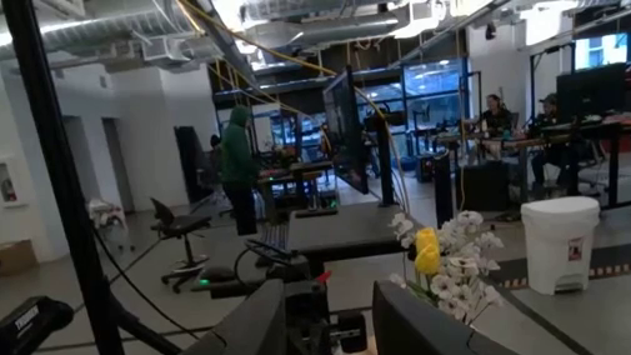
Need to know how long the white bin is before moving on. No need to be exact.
Somewhere around 2 feet.
